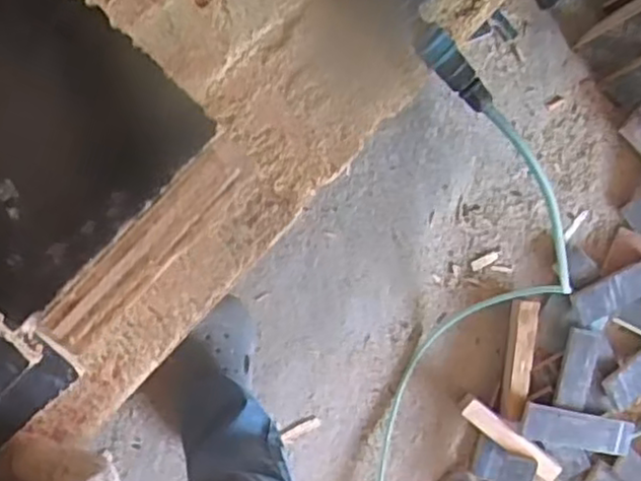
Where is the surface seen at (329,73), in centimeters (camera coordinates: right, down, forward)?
(0.7, -13.0, 56.3)

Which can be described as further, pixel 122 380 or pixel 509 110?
pixel 509 110

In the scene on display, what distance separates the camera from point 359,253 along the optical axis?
1239 millimetres

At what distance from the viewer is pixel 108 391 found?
1.811 ft

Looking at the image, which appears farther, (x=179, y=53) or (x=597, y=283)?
(x=597, y=283)

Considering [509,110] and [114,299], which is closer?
[114,299]

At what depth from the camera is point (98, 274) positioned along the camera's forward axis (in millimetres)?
156

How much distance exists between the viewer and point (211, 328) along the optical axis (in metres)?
1.138

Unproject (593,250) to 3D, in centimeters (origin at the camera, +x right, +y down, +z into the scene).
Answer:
(50.3, 1.8, 131.6)

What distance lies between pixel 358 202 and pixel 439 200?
142mm

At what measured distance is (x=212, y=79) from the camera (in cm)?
54.5

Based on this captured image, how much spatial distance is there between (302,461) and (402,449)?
0.586 ft

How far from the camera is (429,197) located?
1.243 meters

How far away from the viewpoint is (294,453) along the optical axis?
1.224m

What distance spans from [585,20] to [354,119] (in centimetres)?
84.9

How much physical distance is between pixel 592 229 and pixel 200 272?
96.0 centimetres

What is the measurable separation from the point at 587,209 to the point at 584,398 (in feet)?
1.120

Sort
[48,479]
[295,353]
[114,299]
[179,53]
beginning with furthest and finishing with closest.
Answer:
[295,353]
[179,53]
[48,479]
[114,299]

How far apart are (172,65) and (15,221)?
408 millimetres

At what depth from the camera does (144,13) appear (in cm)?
52.9

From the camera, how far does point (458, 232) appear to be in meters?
1.265

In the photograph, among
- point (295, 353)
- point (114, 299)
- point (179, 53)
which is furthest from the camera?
point (295, 353)

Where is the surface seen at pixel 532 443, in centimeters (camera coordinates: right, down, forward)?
(38.0, 36.3, 128.0)
